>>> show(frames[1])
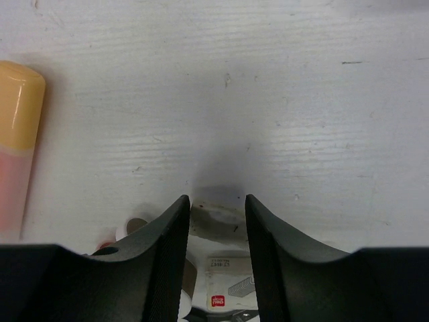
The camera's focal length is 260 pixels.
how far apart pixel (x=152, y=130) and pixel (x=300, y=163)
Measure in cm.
The estimated distance from pixel (x=300, y=163) to pixel (x=152, y=130) is 8.5 cm.
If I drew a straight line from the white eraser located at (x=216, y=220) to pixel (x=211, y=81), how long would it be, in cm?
The distance from the white eraser located at (x=216, y=220) to pixel (x=211, y=81) is 7.5 cm.
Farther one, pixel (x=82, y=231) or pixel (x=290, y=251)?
When pixel (x=82, y=231) and pixel (x=290, y=251) are compared by camera distance, the farther is pixel (x=82, y=231).
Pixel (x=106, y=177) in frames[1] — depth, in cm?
Pixel (x=106, y=177) in frames[1] lies at roughly 15.7 cm from the camera.
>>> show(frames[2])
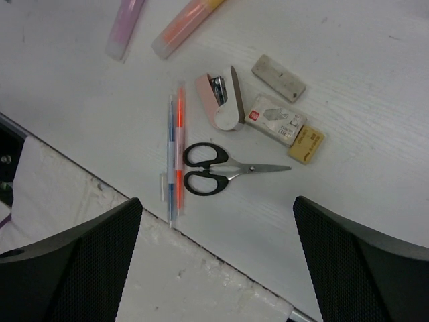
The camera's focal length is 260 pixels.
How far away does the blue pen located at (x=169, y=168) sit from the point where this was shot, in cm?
The blue pen located at (x=169, y=168) lies at roughly 30.4 cm from the camera.
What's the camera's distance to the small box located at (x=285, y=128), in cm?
Seen from the camera, the small box located at (x=285, y=128) lies at a depth of 25.1 cm.
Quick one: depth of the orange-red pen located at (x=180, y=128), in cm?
The distance between the lens and the orange-red pen located at (x=180, y=128) is 29.6 cm.
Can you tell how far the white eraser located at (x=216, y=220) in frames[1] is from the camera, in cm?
The depth at the white eraser located at (x=216, y=220) in frames[1] is 14.9 cm.
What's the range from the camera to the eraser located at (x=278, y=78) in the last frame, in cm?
Along the camera's viewing axis, the eraser located at (x=278, y=78) in the last frame is 25.5 cm out.
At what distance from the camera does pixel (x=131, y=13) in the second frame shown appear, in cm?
Looking through the camera, pixel (x=131, y=13) in the second frame shown is about 30.2 cm away.
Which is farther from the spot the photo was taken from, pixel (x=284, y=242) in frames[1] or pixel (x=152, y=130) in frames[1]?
From the camera's viewpoint, the farther of pixel (x=284, y=242) in frames[1] and pixel (x=152, y=130) in frames[1] is pixel (x=152, y=130) in frames[1].
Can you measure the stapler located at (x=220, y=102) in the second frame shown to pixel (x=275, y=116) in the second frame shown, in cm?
The direct distance between the stapler located at (x=220, y=102) in the second frame shown and pixel (x=275, y=116) in the second frame shown works out to 5.5 cm.
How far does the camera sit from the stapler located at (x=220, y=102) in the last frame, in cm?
Looking through the camera, the stapler located at (x=220, y=102) in the last frame is about 26.3 cm away.
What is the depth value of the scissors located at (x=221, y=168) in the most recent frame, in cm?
Along the camera's viewing axis, the scissors located at (x=221, y=168) in the most recent frame is 28.8 cm out.
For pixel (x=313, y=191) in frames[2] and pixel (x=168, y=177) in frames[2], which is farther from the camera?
In terms of distance to the camera, between pixel (x=313, y=191) in frames[2] and pixel (x=168, y=177) in frames[2] the larger belongs to pixel (x=168, y=177) in frames[2].
